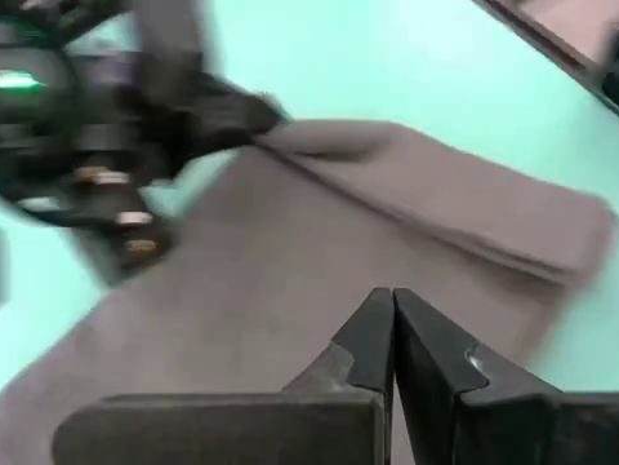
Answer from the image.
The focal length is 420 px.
Tell me the distance between the spot at (533, 305) and the spot at (328, 91). I need it in mm. Leave out the unit.
215
please estimate depth for the spot at (583, 288)
I need it in mm. Leave out the unit.
197
If I'm looking through this camera, how far away is the spot at (606, 252) (mm)? Leave out the unit.
200
Find the distance between the spot at (277, 240) and the spot at (583, 288). I need it in mm. Leave out the unit.
178
Tell me the distance from the camera to the spot at (277, 240). I need it in mm. Leave out the unit.
275
